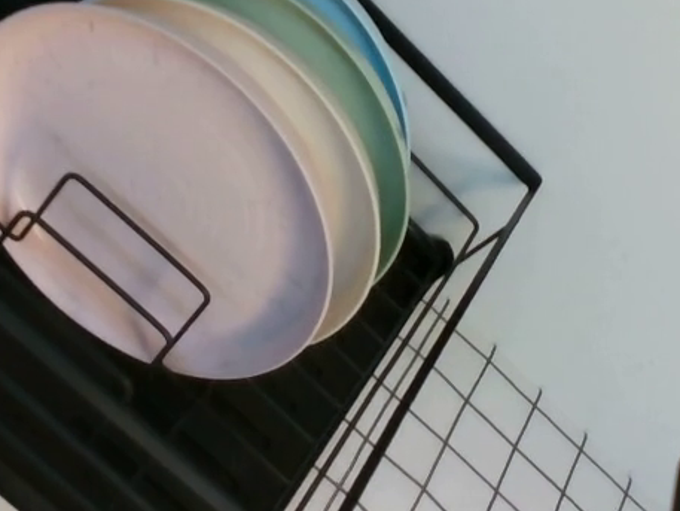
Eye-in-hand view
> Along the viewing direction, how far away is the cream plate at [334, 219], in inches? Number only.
14.8
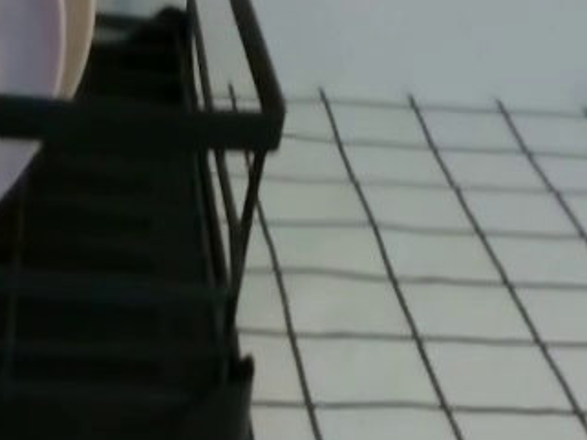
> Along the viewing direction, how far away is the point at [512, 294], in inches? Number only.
19.3
